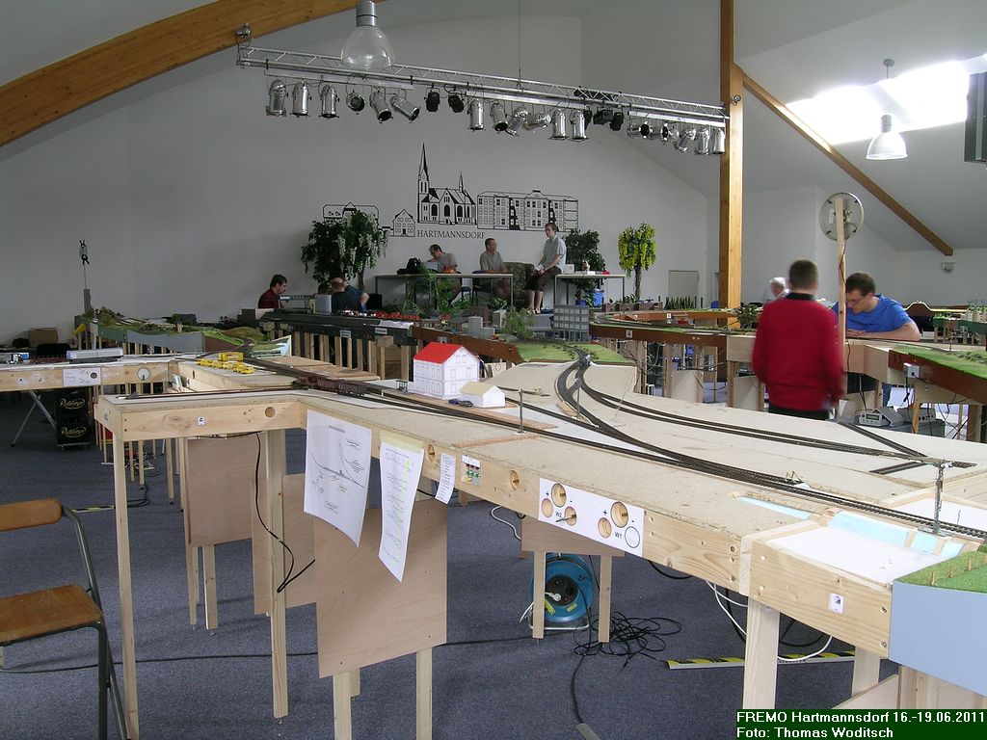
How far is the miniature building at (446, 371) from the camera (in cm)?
273.5
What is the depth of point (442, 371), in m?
2.66
